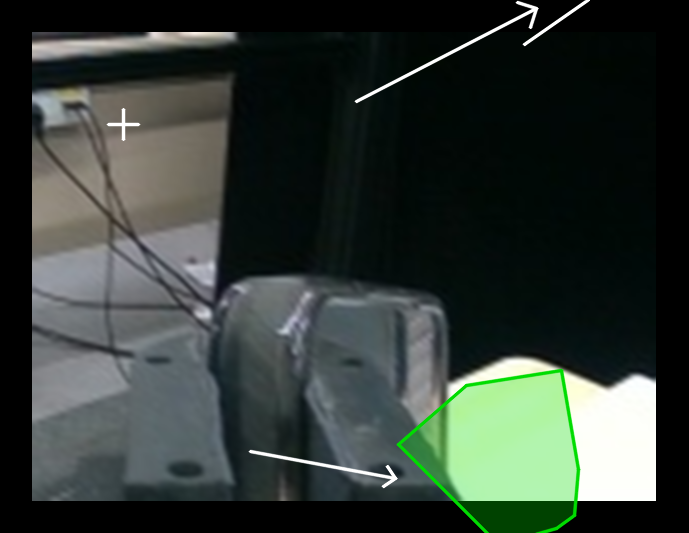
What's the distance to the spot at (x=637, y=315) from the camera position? That's 134 cm.
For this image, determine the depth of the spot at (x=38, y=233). Maybe 171 cm.
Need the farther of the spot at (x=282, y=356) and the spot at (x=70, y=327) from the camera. The spot at (x=70, y=327).
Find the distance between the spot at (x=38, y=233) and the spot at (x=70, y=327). Straight line: 48 cm.
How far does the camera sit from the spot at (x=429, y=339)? I'd estimate 12 cm.
